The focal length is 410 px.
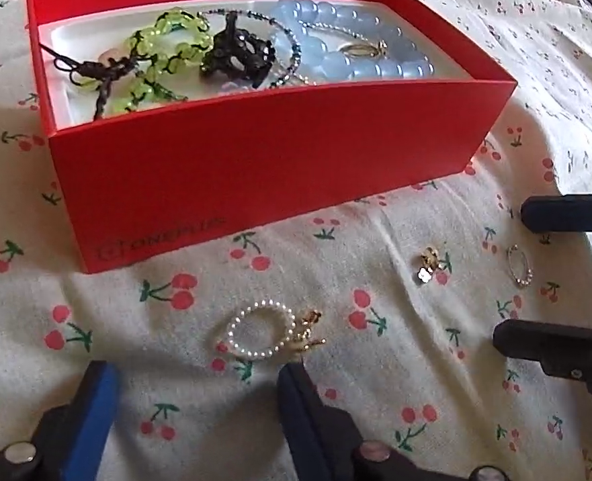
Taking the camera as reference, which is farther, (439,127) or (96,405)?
(439,127)

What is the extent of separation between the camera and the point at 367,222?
0.154 meters

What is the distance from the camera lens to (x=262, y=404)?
11.0cm

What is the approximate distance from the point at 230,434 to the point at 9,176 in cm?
11.2

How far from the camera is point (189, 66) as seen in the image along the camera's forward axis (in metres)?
0.125

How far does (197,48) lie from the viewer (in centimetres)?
12.8

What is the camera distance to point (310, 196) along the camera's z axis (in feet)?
0.465

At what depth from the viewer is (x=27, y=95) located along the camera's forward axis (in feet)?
0.468

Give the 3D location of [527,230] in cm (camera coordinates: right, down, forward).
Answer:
(11.8, -0.7, 18.6)

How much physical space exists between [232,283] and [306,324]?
0.026 meters

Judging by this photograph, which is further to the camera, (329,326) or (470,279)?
(470,279)

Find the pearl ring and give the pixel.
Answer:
(257, 330)

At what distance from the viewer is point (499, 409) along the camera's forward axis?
5.06 inches

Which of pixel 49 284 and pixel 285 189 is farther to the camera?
pixel 285 189

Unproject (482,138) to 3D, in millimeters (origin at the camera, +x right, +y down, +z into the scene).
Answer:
(88, -47, 174)

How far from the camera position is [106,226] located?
0.333 ft

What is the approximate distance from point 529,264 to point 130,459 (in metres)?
0.182

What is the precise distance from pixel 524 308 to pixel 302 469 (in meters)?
0.127

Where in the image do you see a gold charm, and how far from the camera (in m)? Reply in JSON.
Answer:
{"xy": [306, 333], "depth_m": 0.125}
